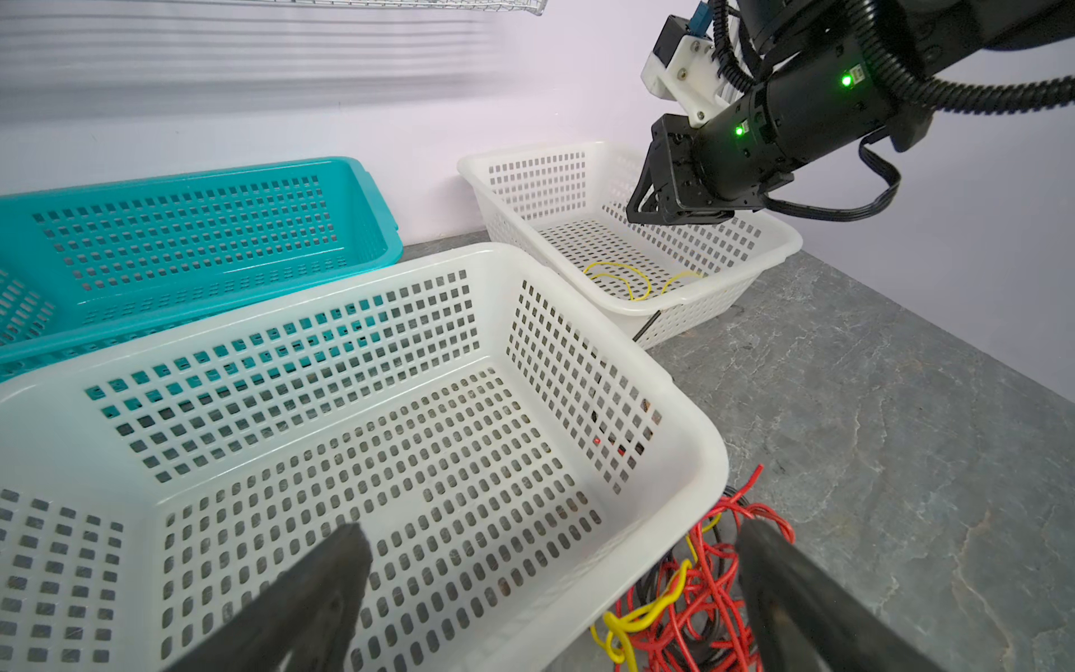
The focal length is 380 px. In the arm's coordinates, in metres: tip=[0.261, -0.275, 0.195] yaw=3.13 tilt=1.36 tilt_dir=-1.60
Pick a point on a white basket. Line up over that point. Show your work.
White basket: at (409, 400)
Spot straight below the gripper: (528, 644)
Error right in the picture ~ -0.107 m
Error up in the picture ~ 0.189 m
Picture right, in the arm's axes = (cos(yaw), sin(yaw)) = (cos(3.13), sin(3.13)) = (-1.000, 0.012)
Picture up, in the arm's axes = (-sin(yaw), cos(yaw)) = (-0.012, -1.000)
Move = error right * picture right + error up * picture up = -0.107 * (-1.000, 0.012) + 0.189 * (-0.012, -1.000) = (0.105, -0.190) m
Target = tip + move = (0.261, -0.275) + (0.105, -0.190) = (0.366, -0.465) m
Length of the move = sqrt(0.105**2 + (-0.190)**2) = 0.217 m
Lined up before the move (within 0.02 m)? 0.217 >= 0.02, so no
